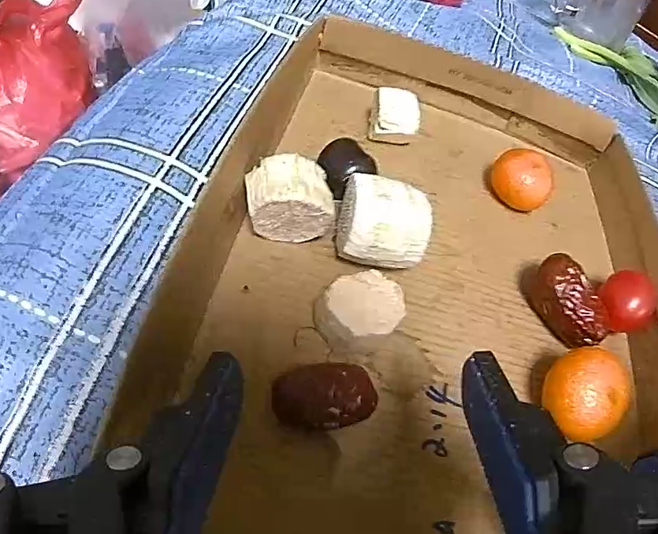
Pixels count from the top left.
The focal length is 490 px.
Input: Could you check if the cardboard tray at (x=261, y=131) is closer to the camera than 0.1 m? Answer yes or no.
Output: No
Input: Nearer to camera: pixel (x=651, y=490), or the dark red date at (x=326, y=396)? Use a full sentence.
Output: Of pixel (x=651, y=490) and the dark red date at (x=326, y=396), the camera is closer to pixel (x=651, y=490).
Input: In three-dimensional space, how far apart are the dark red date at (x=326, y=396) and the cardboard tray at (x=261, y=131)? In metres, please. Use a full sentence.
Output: A straight line from the dark red date at (x=326, y=396) to the cardboard tray at (x=261, y=131) would be 0.117 m long.
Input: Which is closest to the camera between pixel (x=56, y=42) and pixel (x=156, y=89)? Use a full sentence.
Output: Between pixel (x=56, y=42) and pixel (x=156, y=89), the one more in the foreground is pixel (x=156, y=89).
